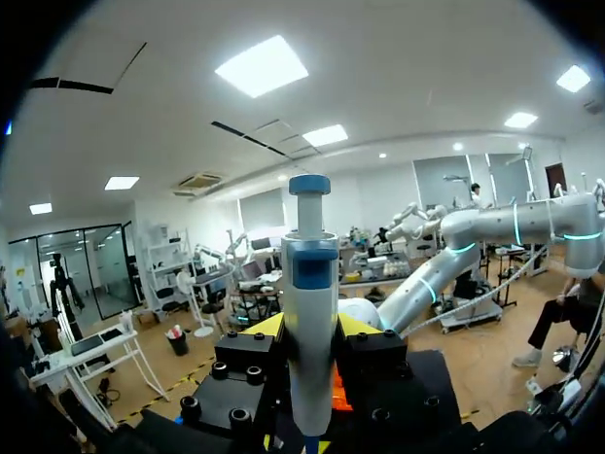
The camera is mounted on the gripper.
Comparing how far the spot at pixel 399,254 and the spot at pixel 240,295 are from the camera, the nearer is the spot at pixel 240,295.
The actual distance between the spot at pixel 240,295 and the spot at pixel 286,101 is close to 2.07 meters.
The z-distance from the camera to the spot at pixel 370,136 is 3.11 meters.
